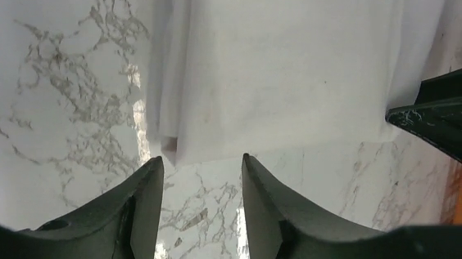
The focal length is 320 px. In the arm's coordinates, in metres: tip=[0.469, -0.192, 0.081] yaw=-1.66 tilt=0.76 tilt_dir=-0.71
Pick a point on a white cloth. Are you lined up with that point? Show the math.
White cloth: at (301, 32)
Going straight down, the gripper lands at: (150, 126)
Error right in the image ≈ 0.091 m
Error up in the image ≈ 0.058 m
Image right, in the arm's axes = (cos(yaw), sin(yaw)) = (cos(-1.66), sin(-1.66)) = (-0.089, -0.996)
Image up, in the arm's axes = (-sin(yaw), cos(yaw)) = (0.996, -0.089)
Move = error right × image right + error up × image up = 0.091 × (-0.089, -0.996) + 0.058 × (0.996, -0.089) = (0.050, -0.096) m
Goal = tip + move = (0.469, -0.192) + (0.050, -0.096) = (0.519, -0.288) m
Length of the move = √(0.050² + (-0.096)²) = 0.108 m
Lined up (within 0.02 m)? 0.108 ≥ 0.02, so no
